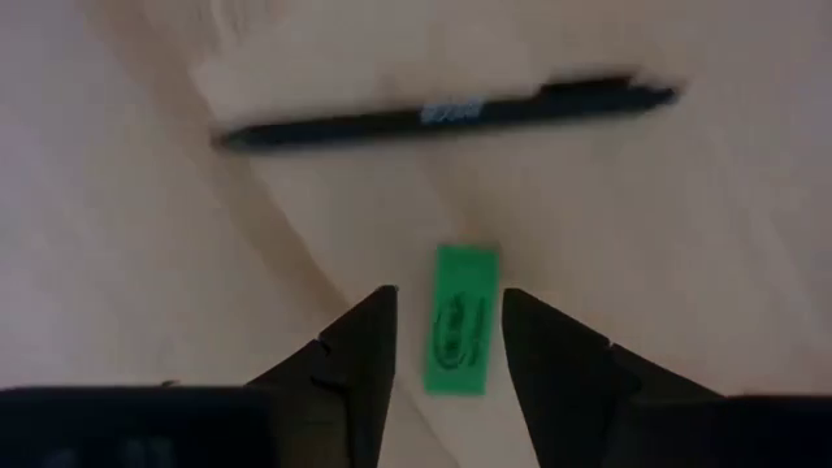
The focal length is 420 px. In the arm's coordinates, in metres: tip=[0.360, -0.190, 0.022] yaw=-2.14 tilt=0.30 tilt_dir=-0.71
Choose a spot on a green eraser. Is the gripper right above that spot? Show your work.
Green eraser: pixel (463, 319)
Where the gripper would land: (446, 290)
Gap right in the picture ≈ 0.005 m
Gap up in the picture ≈ -0.010 m
Picture right, in the arm's axes = (cos(yaw), sin(yaw)) = (cos(-2.14), sin(-2.14)) = (-0.539, -0.842)
Picture up, in the arm's axes = (-sin(yaw), cos(yaw)) = (0.842, -0.539)
Move = gap right × picture right + gap up × picture up = 0.005 × (-0.539, -0.842) + (-0.010) × (0.842, -0.539) = (-0.011, 0.001) m
New position = tip + move = (0.360, -0.190) + (-0.011, 0.001) = (0.349, -0.189) m
Length of the move = √((-0.011)² + 0.001²) = 0.011 m
Lined up (within 0.02 m)? 0.011 < 0.02, so yes
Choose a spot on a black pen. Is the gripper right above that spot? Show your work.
Black pen: pixel (442, 116)
Where the gripper would land: (446, 290)
Gap right in the picture ≈ -0.001 m
Gap up in the picture ≈ 0.056 m
Picture right, in the arm's axes = (cos(yaw), sin(yaw)) = (cos(-2.14), sin(-2.14)) = (-0.539, -0.842)
Picture up, in the arm's axes = (-sin(yaw), cos(yaw)) = (0.842, -0.539)
Move = gap right × picture right + gap up × picture up = -0.001 × (-0.539, -0.842) + 0.056 × (0.842, -0.539) = (0.048, -0.029) m
New position = tip + move = (0.360, -0.190) + (0.048, -0.029) = (0.408, -0.219) m
Length of the move = √(0.048² + (-0.029)²) = 0.056 m
Lined up (within 0.02 m)? 0.056 ≥ 0.02, so no
